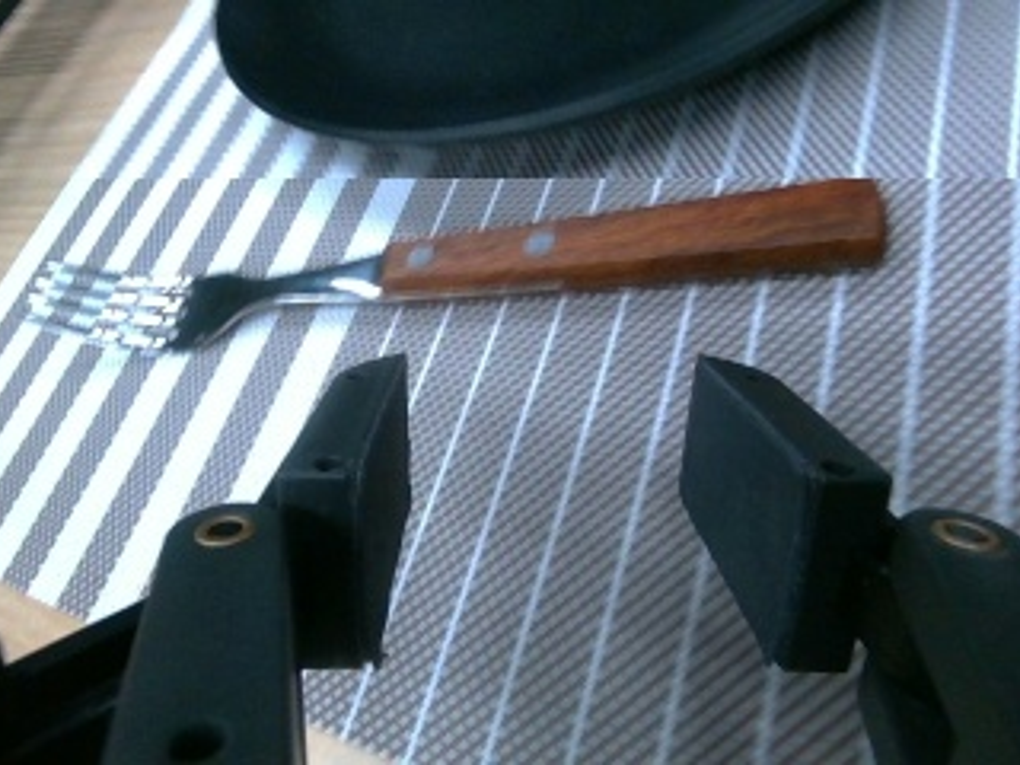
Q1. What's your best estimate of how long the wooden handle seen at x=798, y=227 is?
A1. 0.103 m

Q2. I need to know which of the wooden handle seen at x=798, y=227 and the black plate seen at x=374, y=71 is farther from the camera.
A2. the black plate

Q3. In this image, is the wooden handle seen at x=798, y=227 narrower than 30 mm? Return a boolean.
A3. true

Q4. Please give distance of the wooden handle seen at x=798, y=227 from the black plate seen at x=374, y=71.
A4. 0.132 m

